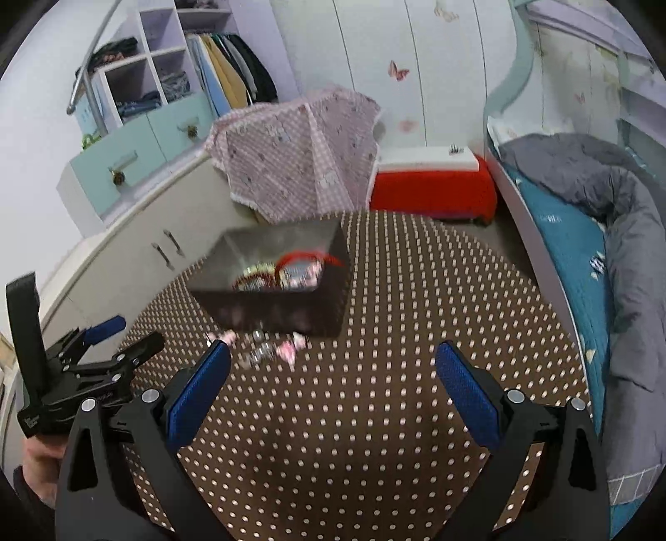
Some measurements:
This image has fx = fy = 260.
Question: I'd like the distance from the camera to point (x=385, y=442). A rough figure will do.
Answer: Somewhere near 15 cm.

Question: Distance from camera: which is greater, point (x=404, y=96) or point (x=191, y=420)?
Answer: Point (x=404, y=96) is deeper.

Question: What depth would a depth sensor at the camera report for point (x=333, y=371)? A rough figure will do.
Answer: Its depth is about 20 cm.

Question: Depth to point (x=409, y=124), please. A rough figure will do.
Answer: I'd say 131 cm.

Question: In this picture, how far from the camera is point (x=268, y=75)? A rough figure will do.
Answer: About 113 cm.

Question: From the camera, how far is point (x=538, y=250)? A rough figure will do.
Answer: That's 66 cm.

